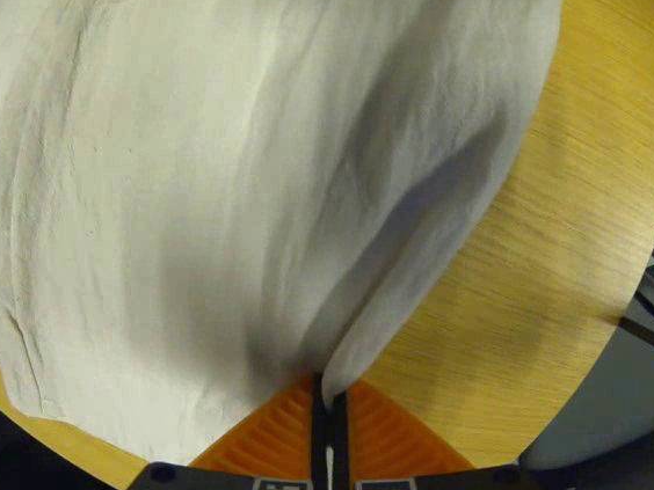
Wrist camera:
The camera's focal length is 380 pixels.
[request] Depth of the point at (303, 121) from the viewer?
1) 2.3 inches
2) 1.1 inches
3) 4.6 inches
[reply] 3
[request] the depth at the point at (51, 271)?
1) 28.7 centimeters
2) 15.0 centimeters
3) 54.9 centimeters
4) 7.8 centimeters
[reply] 2
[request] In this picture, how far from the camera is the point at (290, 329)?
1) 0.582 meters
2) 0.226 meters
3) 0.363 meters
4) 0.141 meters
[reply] 4
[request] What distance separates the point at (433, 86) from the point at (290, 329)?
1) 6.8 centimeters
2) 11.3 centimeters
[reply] 2
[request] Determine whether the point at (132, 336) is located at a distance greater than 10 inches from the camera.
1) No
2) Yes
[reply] 1
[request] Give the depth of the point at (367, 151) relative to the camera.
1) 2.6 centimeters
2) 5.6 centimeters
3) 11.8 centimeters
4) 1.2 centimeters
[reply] 3
